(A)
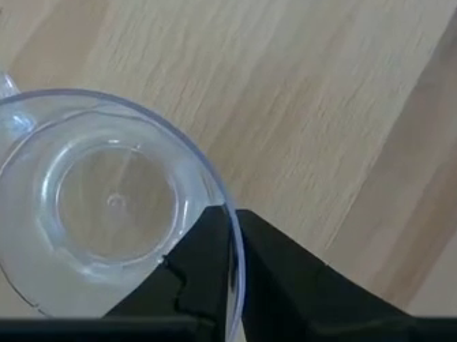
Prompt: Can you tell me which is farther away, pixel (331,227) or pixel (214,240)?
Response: Of pixel (331,227) and pixel (214,240), the one farther from the camera is pixel (331,227).

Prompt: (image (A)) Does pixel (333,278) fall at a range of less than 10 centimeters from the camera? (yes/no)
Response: Yes

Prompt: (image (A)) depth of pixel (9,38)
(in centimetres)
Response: Measured from the camera, pixel (9,38) is 15.7 centimeters away.

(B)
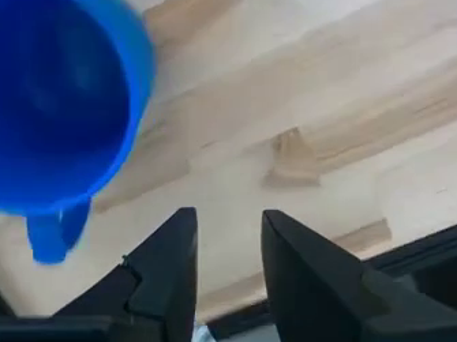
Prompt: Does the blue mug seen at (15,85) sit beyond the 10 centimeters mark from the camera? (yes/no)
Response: Yes

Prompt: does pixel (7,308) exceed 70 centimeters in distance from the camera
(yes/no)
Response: No

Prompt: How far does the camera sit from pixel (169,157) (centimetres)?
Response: The range from the camera to pixel (169,157) is 25.9 centimeters.

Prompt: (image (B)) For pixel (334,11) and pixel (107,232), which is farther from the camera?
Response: Ranking pixel (334,11) and pixel (107,232) by depth, the farther comes out as pixel (107,232).

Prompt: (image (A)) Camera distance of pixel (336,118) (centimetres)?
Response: The estimated depth of pixel (336,118) from the camera is 17.3 centimeters.

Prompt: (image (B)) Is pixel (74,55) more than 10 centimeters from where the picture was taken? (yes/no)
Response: Yes

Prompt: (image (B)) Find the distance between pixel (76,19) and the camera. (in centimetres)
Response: The picture puts pixel (76,19) at a depth of 21.9 centimeters.

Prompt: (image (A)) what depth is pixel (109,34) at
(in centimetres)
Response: From the lens, pixel (109,34) is about 15.9 centimeters away.

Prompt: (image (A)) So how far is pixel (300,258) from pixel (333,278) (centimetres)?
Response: The real-world distance between pixel (300,258) and pixel (333,278) is approximately 0.9 centimeters.

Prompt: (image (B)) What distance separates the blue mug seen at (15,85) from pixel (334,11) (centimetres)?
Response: Pixel (334,11) lies at a distance from the blue mug seen at (15,85) of about 17.1 centimeters.

